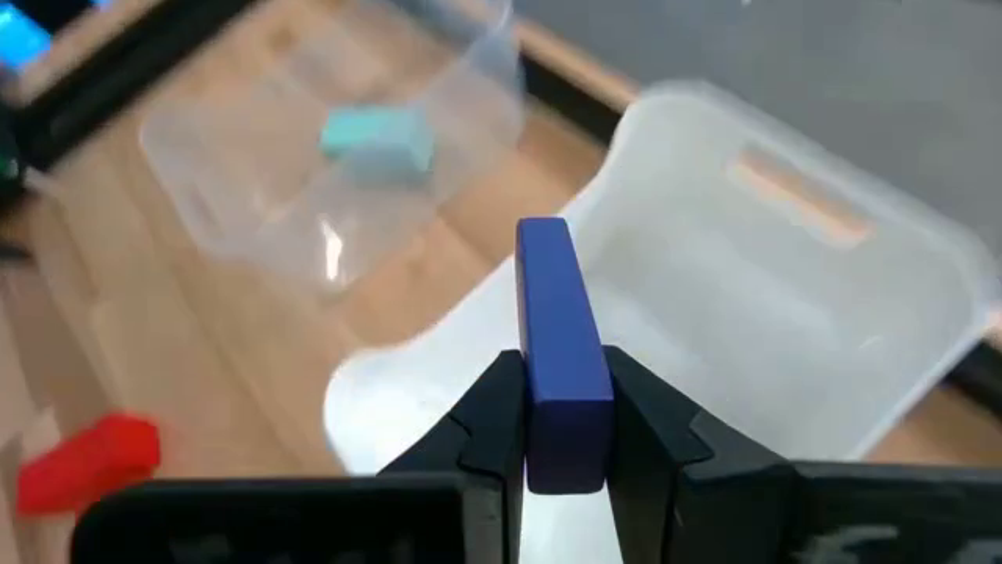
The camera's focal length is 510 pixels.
1. To touch the blue block @ (569, 441) and then the solid red block @ (105, 459), should the gripper travel to the left or right?
left
2. Could the gripper sweep through the whole right half of the photo and hit the part of the white bin @ (791, 289)?
yes
3. With only the camera's flash lighting them and equally reflective surfaces, which should I tell someone will look brighter, the blue block @ (569, 441) or the solid red block @ (105, 459)?
the blue block
4. If the blue block @ (569, 441) and the solid red block @ (105, 459) swapped places, would the blue block @ (569, 441) look bigger to the camera afterward?
no
